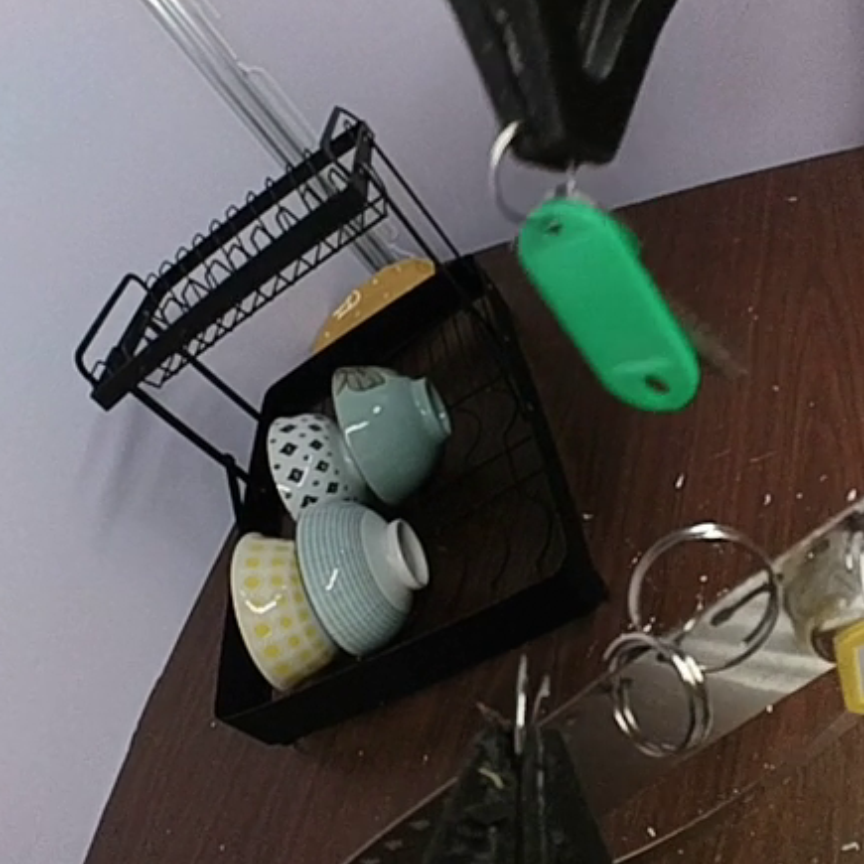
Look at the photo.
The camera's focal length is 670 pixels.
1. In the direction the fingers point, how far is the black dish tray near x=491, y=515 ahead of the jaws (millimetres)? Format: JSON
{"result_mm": 349}
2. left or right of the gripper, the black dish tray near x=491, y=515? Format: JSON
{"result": "left"}
